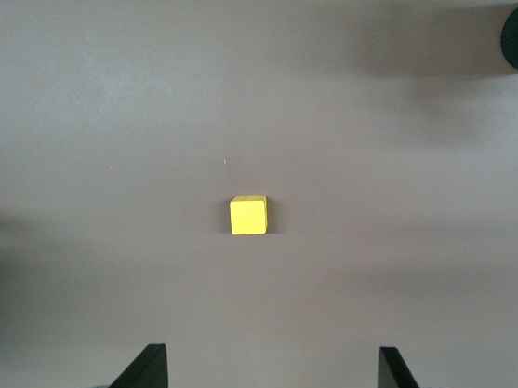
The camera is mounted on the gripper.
Please tell me the depth of the yellow block as seen from the camera. Give it in metres. Tell me briefly. -> Estimated at 0.515 m.
Hey, how wide's the yellow block? Give it in metres. Tell me briefly. -> About 0.051 m across.
